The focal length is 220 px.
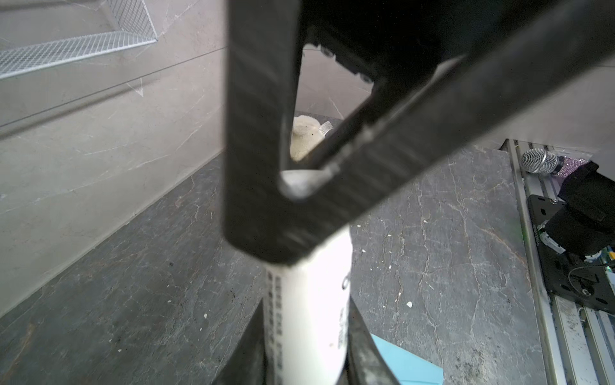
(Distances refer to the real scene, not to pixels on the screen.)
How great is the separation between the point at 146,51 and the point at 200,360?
536 mm

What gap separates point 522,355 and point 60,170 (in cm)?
74.2

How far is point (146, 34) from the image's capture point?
35.6cm

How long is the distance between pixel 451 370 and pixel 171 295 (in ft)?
1.324

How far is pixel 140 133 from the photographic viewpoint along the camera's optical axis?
472mm

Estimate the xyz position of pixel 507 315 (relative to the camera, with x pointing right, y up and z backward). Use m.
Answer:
(0.274, -0.170, -0.293)

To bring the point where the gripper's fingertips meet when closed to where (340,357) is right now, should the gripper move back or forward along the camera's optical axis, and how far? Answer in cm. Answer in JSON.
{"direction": "back", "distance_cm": 3.4}

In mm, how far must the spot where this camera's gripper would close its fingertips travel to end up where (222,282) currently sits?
313

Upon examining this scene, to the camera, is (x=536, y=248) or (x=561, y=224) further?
(x=536, y=248)

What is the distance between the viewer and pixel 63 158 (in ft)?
1.243

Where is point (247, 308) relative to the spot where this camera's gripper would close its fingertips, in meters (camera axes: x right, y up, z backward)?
(-0.090, -0.126, -0.230)

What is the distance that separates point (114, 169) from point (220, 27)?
422 millimetres

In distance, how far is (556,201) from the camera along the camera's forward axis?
0.407m

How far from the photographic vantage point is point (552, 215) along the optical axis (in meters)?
0.388

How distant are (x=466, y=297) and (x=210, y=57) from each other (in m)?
0.723

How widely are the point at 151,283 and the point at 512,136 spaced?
0.879 meters

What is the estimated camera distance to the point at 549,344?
0.269m

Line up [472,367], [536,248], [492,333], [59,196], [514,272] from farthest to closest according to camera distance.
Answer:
[59,196]
[536,248]
[514,272]
[492,333]
[472,367]

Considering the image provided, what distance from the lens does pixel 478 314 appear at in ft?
0.971

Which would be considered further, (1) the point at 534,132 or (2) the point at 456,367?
(1) the point at 534,132

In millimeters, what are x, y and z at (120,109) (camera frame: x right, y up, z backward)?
(-377, 136, -432)

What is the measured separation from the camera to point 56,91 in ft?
1.159

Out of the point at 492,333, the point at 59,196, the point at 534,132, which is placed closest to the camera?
the point at 492,333

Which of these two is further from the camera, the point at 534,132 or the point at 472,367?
the point at 534,132

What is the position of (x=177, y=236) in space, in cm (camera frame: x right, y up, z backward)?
(-25.9, -10.1, -42.8)

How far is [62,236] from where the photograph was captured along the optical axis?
15.79 inches

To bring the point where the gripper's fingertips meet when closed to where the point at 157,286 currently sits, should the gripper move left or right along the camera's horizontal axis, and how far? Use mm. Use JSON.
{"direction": "left", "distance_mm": 250}
